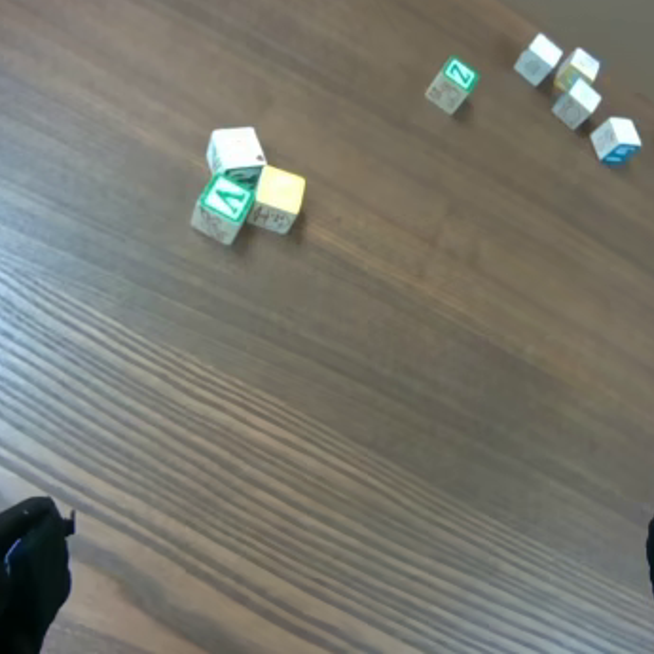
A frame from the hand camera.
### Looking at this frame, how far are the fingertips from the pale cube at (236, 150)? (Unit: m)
I'd put it at 0.357 metres.

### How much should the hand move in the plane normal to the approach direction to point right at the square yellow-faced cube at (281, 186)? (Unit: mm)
It's 59 millimetres left and 33 millimetres down.

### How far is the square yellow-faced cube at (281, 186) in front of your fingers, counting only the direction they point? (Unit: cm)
33.9 centimetres or so.

